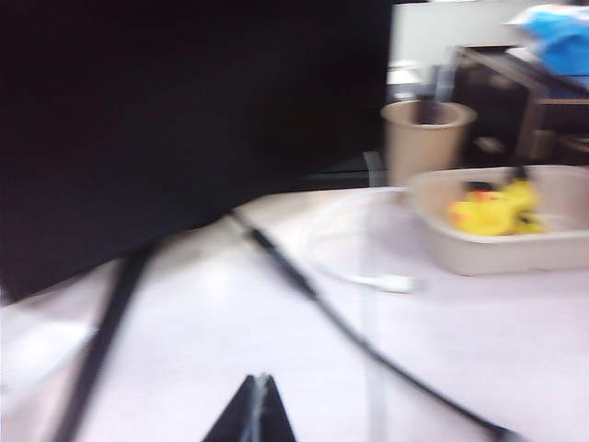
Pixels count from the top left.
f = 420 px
**How big is the sideways gap from the hand to the box seen at (488, 253), and which way?
[A] left by 0.143 m
[B] right by 0.143 m**
[B] right by 0.143 m

**The dolls seen at (492, 210) closer than 0.2 m to the fingertips?
[A] No
[B] Yes**
[A] No

**Along the approach direction, how far is the box seen at (488, 253) past the fingertips?
[A] 0.720 m
[B] 0.464 m
[C] 0.193 m
[D] 0.299 m**
[C] 0.193 m

